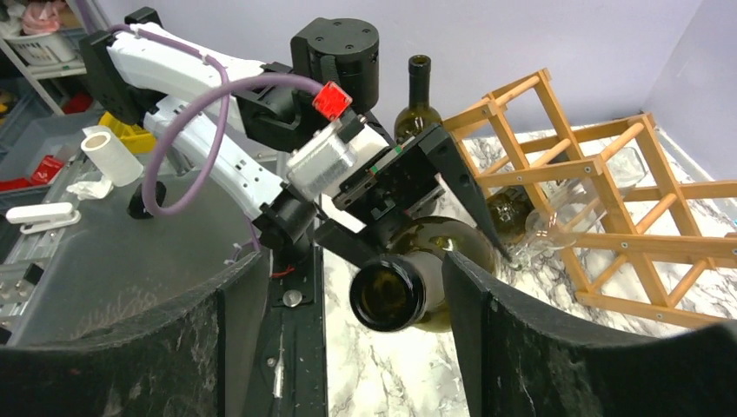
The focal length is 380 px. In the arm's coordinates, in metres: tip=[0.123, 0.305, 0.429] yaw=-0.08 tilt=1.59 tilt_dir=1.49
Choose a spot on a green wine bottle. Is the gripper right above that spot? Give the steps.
Green wine bottle: at (418, 116)
Where the gripper would land: below the image
Gap right in the image ≈ 0.064 m
Gap up in the image ≈ 0.373 m
Image right, in the arm's axes = (cos(yaw), sin(yaw)) = (cos(-0.08), sin(-0.08)) = (0.997, -0.080)
Image up, in the arm's axes = (-sin(yaw), cos(yaw)) = (0.080, 0.997)
Move = gap right × image right + gap up × image up = 0.064 × (0.997, -0.080) + 0.373 × (0.080, 0.997) = (0.094, 0.367) m
Goal = tip + move = (0.123, 0.305) + (0.094, 0.367) = (0.217, 0.672) m
Length of the move = √(0.094² + 0.367²) = 0.379 m
Lined up (within 0.02 m)? 0.379 ≥ 0.02, so no
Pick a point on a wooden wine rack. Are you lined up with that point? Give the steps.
Wooden wine rack: at (705, 252)
Where the gripper would land: below the image
Gap right in the image ≈ 0.331 m
Gap up in the image ≈ 0.130 m
Image right, in the arm's axes = (cos(yaw), sin(yaw)) = (cos(-0.08), sin(-0.08)) = (0.997, -0.080)
Image up, in the arm's axes = (-sin(yaw), cos(yaw)) = (0.080, 0.997)
Move = gap right × image right + gap up × image up = 0.331 × (0.997, -0.080) + 0.130 × (0.080, 0.997) = (0.340, 0.103) m
Goal = tip + move = (0.123, 0.305) + (0.340, 0.103) = (0.463, 0.408) m
Length of the move = √(0.340² + 0.103²) = 0.355 m
Lined up (within 0.02 m)? 0.355 ≥ 0.02, so no
